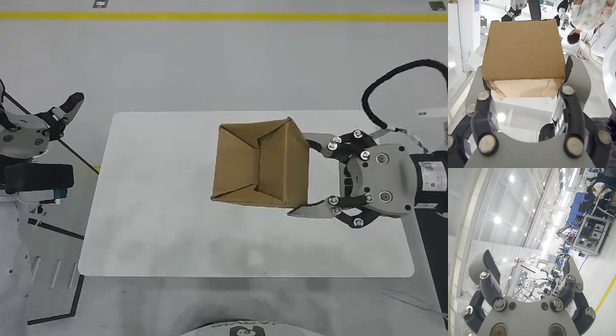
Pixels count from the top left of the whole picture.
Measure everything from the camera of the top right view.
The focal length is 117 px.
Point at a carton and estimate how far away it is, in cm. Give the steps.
Pixel: (523, 49)
Endpoints: (482, 61), (564, 59)
Apparent span = sqrt((564 - 482)**2 + (61 - 59)**2) = 82 px
Real span ~ 7.3 cm
Depth = focal length * real span / apparent span = 117 * 7.3 / 82 = 10.4 cm
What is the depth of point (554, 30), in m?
0.120
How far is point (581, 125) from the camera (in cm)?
6.7
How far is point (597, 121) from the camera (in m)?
0.291
